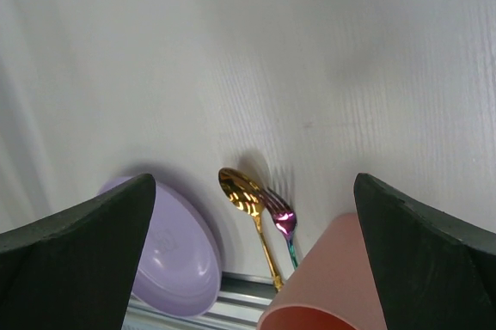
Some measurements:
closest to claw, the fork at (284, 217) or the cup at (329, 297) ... The cup
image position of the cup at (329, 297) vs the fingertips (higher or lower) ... Lower
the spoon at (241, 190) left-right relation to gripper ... Left
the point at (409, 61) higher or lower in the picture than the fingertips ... Higher
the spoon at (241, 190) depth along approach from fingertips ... 8.8cm
